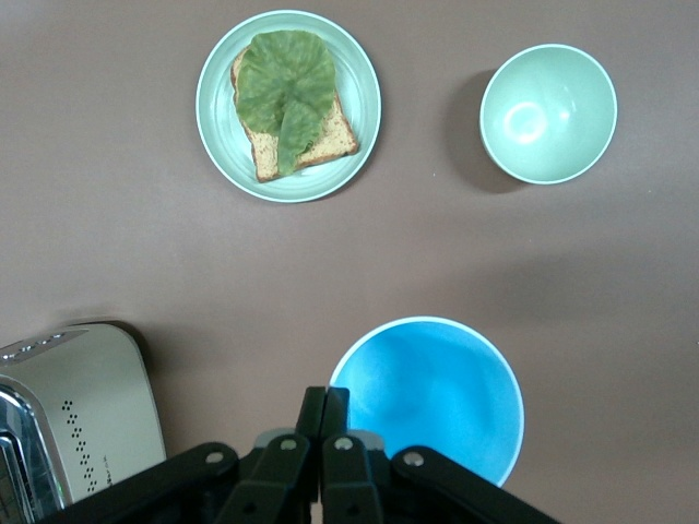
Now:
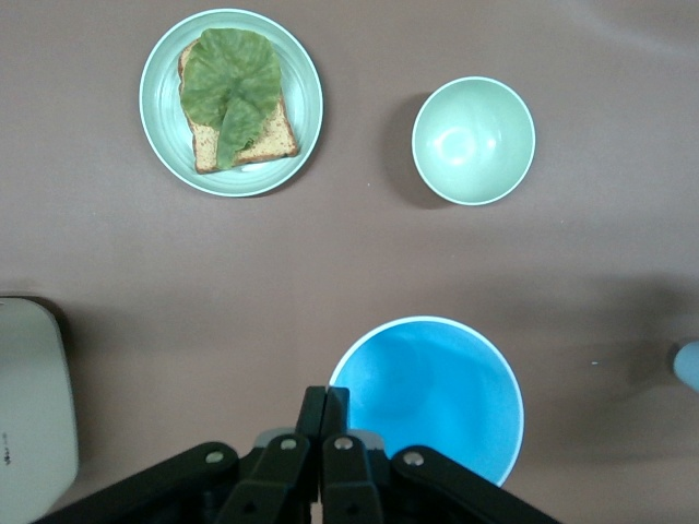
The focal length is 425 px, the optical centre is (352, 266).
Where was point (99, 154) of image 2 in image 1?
[162, 174]
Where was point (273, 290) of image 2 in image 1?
[344, 294]
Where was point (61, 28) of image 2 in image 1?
[117, 56]
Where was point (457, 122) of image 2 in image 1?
[523, 98]
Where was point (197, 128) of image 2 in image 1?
[255, 136]
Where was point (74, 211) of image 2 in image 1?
[143, 233]
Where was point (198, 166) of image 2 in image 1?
[259, 175]
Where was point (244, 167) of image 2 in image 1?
[305, 171]
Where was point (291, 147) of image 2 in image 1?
[351, 145]
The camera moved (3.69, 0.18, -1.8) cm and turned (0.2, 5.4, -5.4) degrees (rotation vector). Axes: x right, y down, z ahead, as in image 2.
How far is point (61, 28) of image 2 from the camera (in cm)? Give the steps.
Same point in image 1: (117, 56)
Lens distortion: small
With the camera's turn undone = (117, 56) rotated by (-0.2, -5.4, 5.4) degrees = (85, 22)
Shift in x = 85 - 61 = 24 px
Pixels from centre = 85 - 352 = -267 px
Depth = (focal length * move right - pixels from centre * move ahead) / shift = (425 * 3.69 - (-267) * (-1.8)) / 24 = (1568.25 - 480.6) / 24 = 1087.65 / 24 = 45.3 cm
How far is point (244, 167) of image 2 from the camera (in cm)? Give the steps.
Same point in image 1: (305, 171)
Lens distortion: small
With the camera's turn undone = (305, 171) rotated by (-0.2, -5.4, 5.4) degrees = (273, 165)
Shift in x = 273 - 244 = 29 px
Pixels from centre = 273 - 352 = -79 px
Depth = (focal length * move right - pixels from centre * move ahead) / shift = (425 * 3.69 - (-79) * (-1.8)) / 29 = (1568.25 - 142.2) / 29 = 1426.05 / 29 = 49.2 cm
